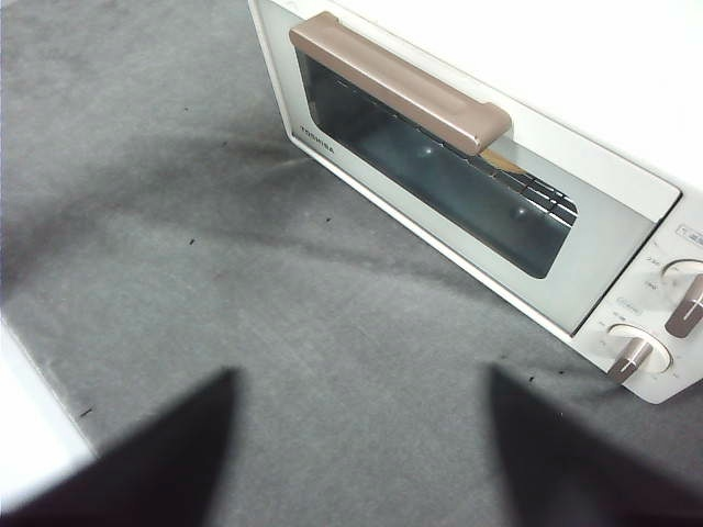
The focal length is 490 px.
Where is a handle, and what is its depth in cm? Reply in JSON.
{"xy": [462, 121], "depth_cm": 23.9}
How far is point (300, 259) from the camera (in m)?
0.432
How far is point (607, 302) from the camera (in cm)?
28.3
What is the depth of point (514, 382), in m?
0.364
